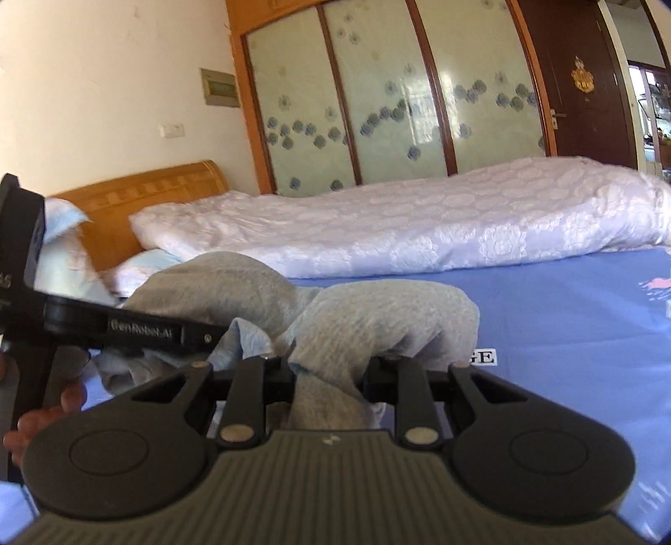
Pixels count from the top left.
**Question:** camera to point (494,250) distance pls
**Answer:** 0.5 m

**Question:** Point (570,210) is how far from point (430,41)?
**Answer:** 1.6 m

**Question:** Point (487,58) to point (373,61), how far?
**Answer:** 0.7 m

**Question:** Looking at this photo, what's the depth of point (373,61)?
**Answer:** 1.6 m

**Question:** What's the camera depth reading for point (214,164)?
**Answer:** 1.7 m

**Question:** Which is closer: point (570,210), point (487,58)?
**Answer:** point (570,210)

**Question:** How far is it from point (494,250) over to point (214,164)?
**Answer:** 1.6 m

